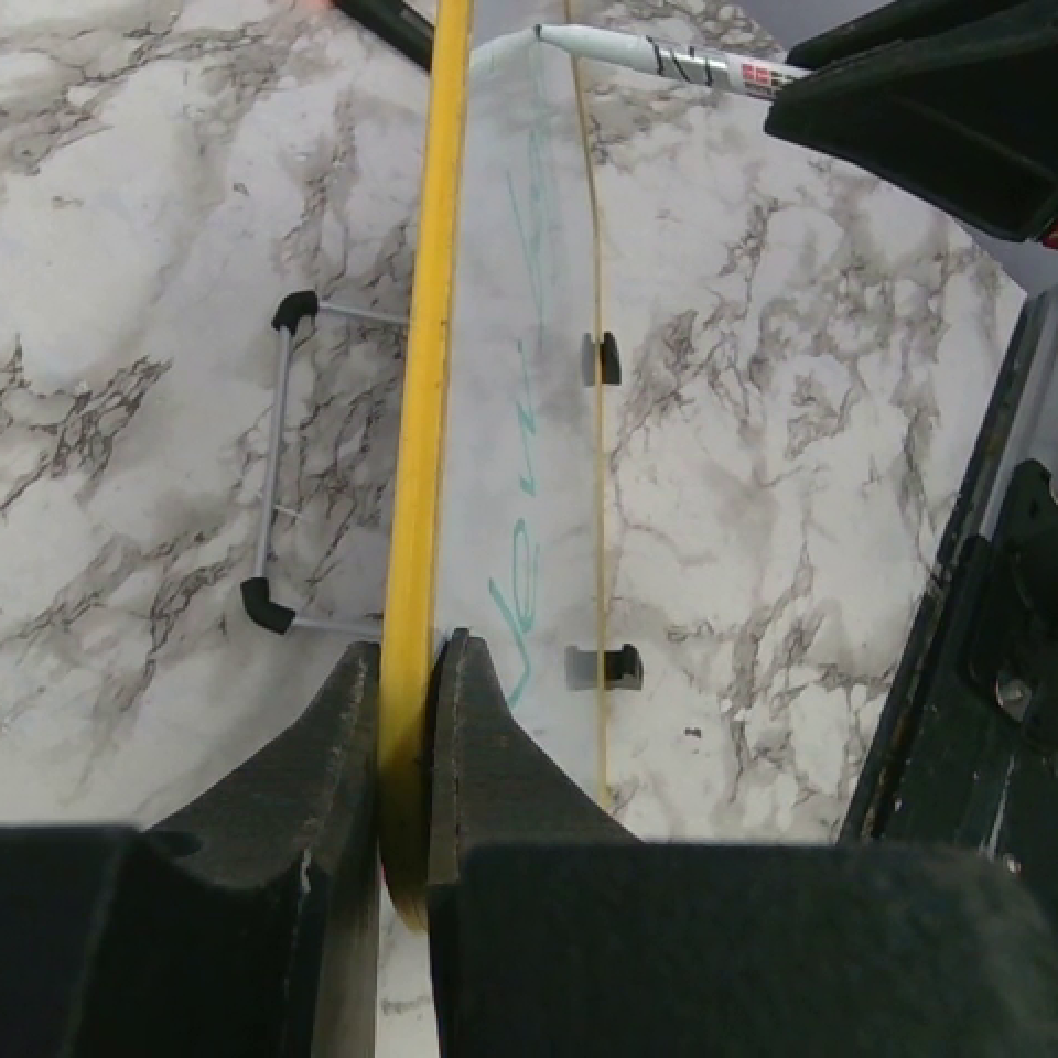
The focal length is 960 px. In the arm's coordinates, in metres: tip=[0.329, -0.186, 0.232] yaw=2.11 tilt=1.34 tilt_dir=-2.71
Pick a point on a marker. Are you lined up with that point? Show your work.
Marker: at (688, 65)
Where the gripper would land if lowered straight down: (185, 843)
Gap right in the picture ≈ 0.088 m
Gap up in the picture ≈ 0.197 m
Picture right, in the arm's axes = (cos(yaw), sin(yaw)) = (cos(2.11), sin(2.11)) = (-0.513, 0.858)
Picture up, in the arm's axes = (-sin(yaw), cos(yaw)) = (-0.858, -0.513)
Move = gap right × picture right + gap up × picture up = 0.088 × (-0.513, 0.858) + 0.197 × (-0.858, -0.513) = (-0.214, -0.026) m
New position = tip + move = (0.329, -0.186) + (-0.214, -0.026) = (0.115, -0.212) m
Distance to move = √((-0.214)² + (-0.026)²) = 0.216 m
Lined up (within 0.02 m)? 0.216 ≥ 0.02, so no
